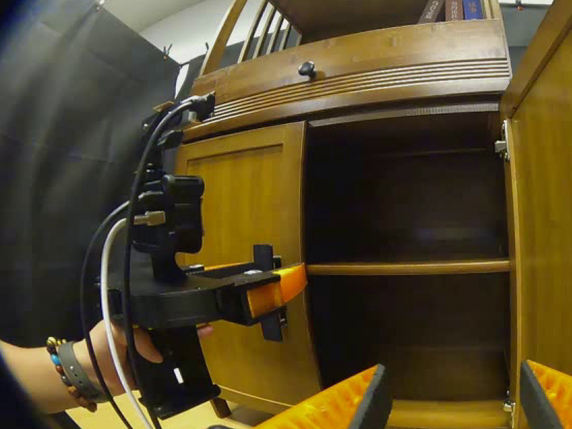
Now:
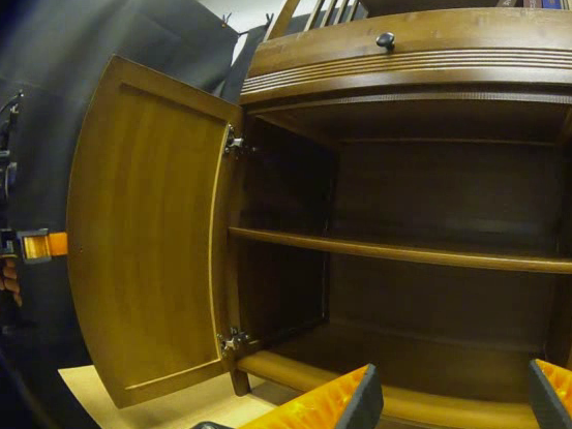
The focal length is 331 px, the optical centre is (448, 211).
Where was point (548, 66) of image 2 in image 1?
[460, 77]
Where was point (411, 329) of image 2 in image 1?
[373, 340]
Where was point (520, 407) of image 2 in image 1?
[481, 405]
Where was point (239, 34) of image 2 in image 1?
[180, 65]
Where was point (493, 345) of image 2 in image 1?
[455, 348]
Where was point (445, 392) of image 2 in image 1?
[409, 396]
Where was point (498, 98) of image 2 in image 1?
[416, 114]
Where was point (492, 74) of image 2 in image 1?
[408, 91]
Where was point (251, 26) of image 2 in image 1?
[192, 56]
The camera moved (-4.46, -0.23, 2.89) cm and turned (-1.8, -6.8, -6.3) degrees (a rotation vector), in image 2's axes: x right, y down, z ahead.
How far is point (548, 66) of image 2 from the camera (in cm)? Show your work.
Match in image 1: (460, 77)
Lens distortion: too large to triangulate
Estimated depth ~ 38.4 cm
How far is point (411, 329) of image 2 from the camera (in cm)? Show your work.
Match in image 1: (373, 340)
Lens distortion: too large to triangulate
Estimated depth ~ 78.8 cm
